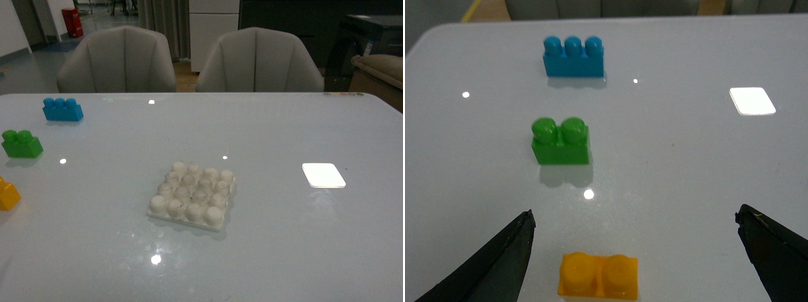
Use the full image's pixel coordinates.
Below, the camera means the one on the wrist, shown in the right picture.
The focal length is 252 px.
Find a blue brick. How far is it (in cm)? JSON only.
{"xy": [573, 56], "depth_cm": 39.3}
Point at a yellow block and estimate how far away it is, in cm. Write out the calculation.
Location: (599, 275)
Endpoints: (559, 274), (637, 278)
Span in the image = sqrt((637 - 559)^2 + (278 - 274)^2) = 78 px
Real span: about 5.8 cm
Distance = focal length * real span / span in the image = 252 * 5.8 / 78 = 18.7 cm
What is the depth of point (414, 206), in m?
0.29
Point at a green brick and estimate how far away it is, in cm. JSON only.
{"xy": [560, 142], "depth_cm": 28.5}
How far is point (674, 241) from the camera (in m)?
0.26
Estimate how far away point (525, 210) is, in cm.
28.1
